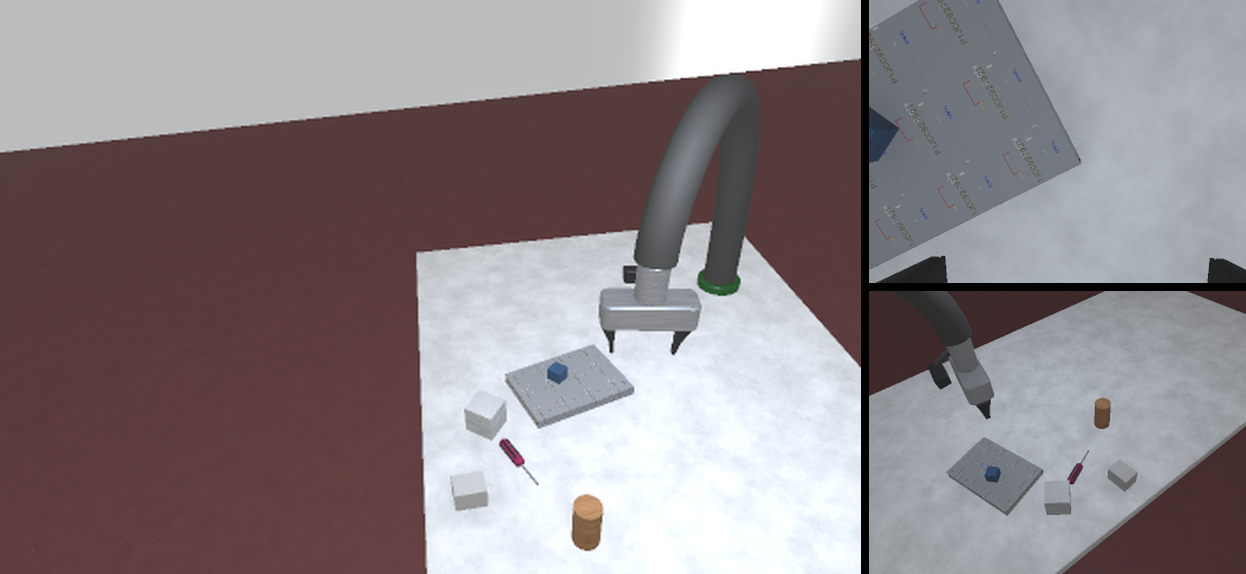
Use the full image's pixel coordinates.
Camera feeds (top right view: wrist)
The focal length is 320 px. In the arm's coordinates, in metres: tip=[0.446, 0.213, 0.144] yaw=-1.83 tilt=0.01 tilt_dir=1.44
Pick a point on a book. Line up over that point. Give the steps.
Book: at (943, 121)
Going straight down, the gripper lands at: (1081, 188)
Error right in the image ≈ -0.093 m
Error up in the image ≈ 0.051 m
Image right, in the arm's axes = (cos(yaw), sin(yaw)) = (cos(-1.83), sin(-1.83)) = (-0.256, -0.967)
Image up, in the arm's axes = (-sin(yaw), cos(yaw)) = (0.967, -0.256)
Move = error right × image right + error up × image up = -0.093 × (-0.256, -0.967) + 0.051 × (0.967, -0.256) = (0.073, 0.077) m
Goal = tip + move = (0.446, 0.213) + (0.073, 0.077) = (0.519, 0.290) m
Length of the move = √(0.073² + 0.077²) = 0.106 m
Lined up already (within 0.02 m)? 0.106 ≥ 0.02, so no
